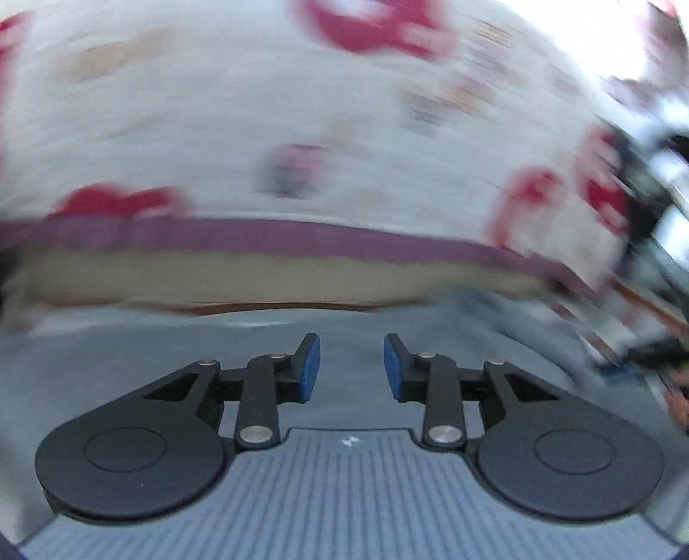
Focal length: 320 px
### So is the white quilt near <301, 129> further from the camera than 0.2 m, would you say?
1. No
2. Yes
2

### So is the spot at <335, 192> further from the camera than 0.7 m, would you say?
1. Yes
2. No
2

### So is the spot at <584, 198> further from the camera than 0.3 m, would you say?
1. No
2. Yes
2

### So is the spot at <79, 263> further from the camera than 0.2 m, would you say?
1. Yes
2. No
1

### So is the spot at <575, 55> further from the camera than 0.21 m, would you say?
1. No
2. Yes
2

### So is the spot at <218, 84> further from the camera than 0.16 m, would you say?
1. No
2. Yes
2

